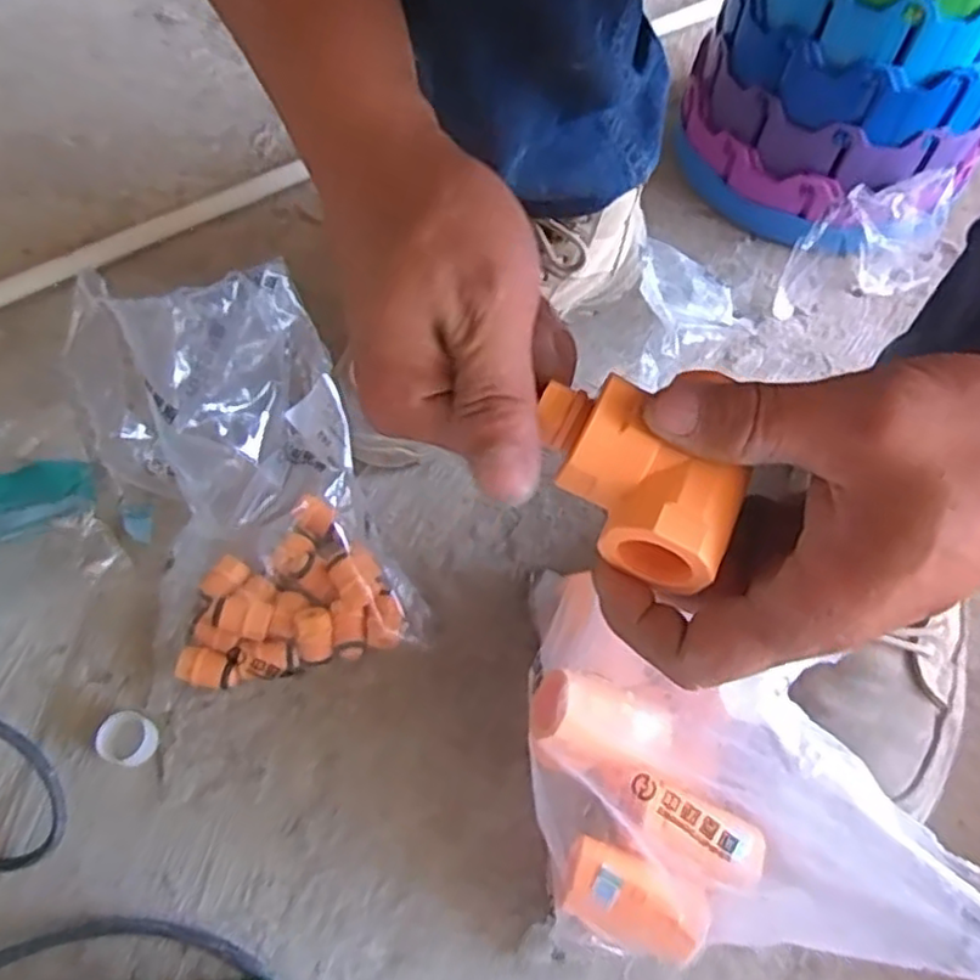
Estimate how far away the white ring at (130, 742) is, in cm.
44.7
